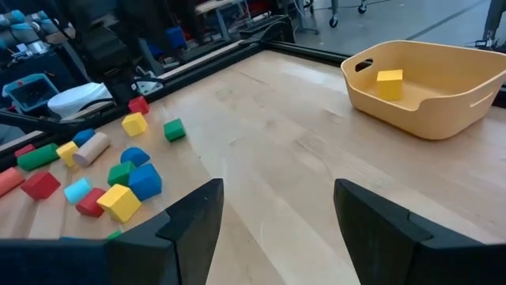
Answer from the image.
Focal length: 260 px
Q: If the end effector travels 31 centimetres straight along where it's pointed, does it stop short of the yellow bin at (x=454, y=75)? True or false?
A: False.
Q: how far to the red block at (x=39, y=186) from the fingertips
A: 42.6 centimetres.
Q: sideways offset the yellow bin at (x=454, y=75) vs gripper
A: 22.2 centimetres to the right.
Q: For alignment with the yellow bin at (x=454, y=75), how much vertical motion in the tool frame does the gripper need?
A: 2.5 centimetres up.
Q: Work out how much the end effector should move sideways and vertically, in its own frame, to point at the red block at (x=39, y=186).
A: 32.8 centimetres to the left, then 13.6 centimetres down.
